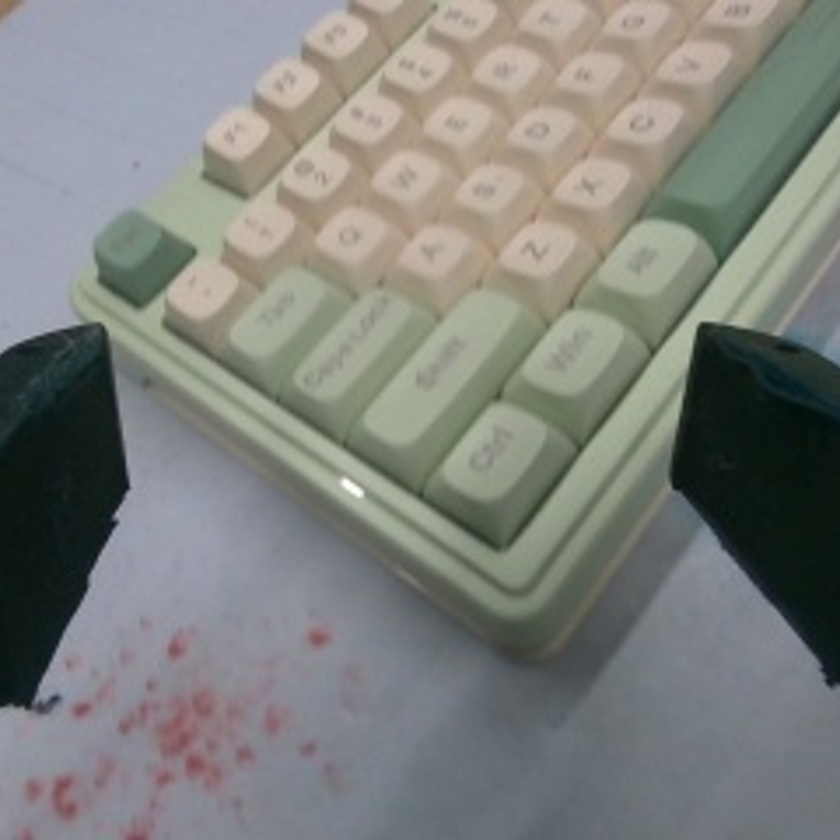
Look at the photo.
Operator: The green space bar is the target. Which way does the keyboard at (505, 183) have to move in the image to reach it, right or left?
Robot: Right.
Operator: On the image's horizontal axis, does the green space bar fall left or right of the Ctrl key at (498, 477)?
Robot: Right.
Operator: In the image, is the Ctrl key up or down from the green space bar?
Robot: Down.
